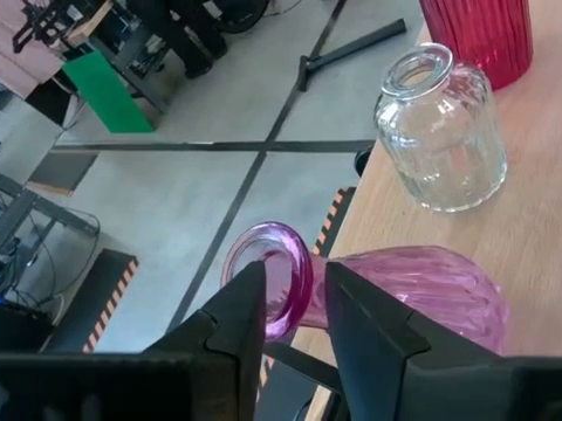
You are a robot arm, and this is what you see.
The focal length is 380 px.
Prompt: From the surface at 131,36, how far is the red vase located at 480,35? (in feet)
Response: about 10.8 ft

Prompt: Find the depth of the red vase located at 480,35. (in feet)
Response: about 0.8 ft

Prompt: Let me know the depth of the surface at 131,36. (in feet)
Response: about 9.8 ft

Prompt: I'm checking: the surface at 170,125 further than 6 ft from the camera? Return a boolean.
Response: true

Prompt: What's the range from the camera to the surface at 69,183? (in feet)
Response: about 11.5 ft

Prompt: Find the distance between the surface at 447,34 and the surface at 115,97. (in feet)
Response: about 10.8 ft

